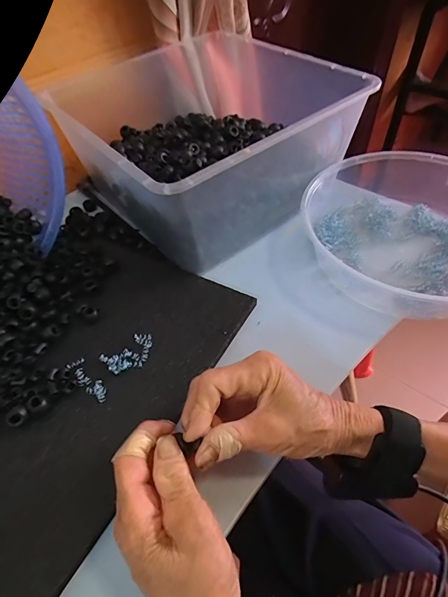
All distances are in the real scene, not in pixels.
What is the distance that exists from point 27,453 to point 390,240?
16.91 inches

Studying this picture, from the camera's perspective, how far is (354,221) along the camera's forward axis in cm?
45.7

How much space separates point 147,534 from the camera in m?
0.21

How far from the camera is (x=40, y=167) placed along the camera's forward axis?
1.331 feet

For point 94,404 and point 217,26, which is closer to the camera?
point 94,404

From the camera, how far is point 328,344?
14.25 inches

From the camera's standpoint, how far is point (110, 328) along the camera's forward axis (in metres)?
0.37

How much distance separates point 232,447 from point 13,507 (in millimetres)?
167

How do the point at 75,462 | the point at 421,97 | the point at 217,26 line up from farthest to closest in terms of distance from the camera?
the point at 421,97, the point at 217,26, the point at 75,462

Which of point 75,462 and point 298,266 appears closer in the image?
point 75,462

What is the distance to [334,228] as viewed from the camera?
44.6 centimetres

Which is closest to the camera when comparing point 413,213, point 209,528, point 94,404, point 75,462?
point 209,528

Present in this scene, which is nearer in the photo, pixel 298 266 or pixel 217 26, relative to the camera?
pixel 298 266

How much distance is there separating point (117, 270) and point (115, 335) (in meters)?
0.09

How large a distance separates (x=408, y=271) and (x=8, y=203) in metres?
0.47

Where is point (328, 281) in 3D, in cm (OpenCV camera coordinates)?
(11.6, -1.9, 40.6)

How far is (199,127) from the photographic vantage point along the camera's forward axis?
49.1cm

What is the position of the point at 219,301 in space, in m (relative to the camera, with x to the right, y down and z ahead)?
(-0.005, 0.003, 0.385)

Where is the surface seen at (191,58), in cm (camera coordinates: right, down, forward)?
(-4.9, -35.9, 54.5)

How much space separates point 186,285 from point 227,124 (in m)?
0.23

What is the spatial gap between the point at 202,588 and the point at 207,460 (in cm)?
6.4

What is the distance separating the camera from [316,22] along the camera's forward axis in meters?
1.16

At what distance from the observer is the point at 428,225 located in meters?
0.45
